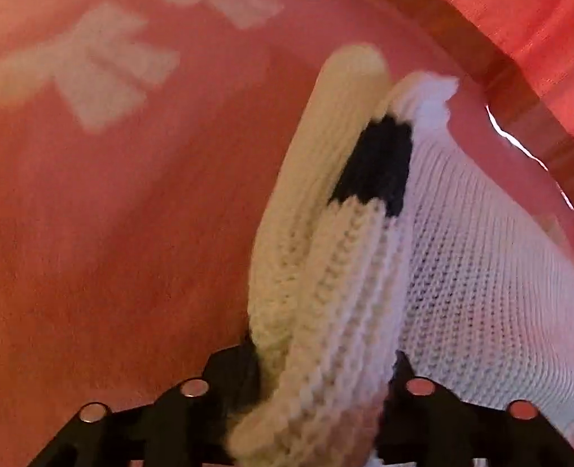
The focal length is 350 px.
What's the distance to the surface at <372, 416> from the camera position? 7.2cm
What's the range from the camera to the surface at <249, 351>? 9.3cm
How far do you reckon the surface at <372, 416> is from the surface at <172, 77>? 18.2cm
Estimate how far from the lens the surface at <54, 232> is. 11.0cm
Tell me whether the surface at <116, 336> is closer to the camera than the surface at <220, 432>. No
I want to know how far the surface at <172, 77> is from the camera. 17.0cm
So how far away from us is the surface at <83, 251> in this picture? 11.2cm
